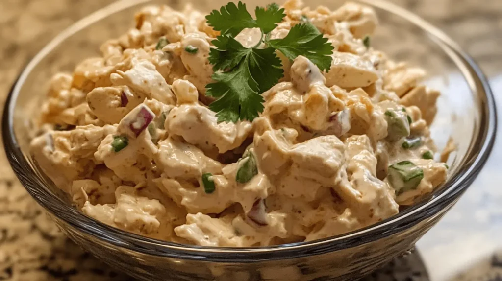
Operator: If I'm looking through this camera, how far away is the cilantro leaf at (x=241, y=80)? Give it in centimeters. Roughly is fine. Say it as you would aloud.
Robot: Thirty-one centimetres
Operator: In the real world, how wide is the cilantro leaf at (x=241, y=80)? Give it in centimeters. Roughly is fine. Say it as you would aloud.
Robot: Three centimetres
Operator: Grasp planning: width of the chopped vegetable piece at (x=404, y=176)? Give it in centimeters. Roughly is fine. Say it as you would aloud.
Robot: One centimetre
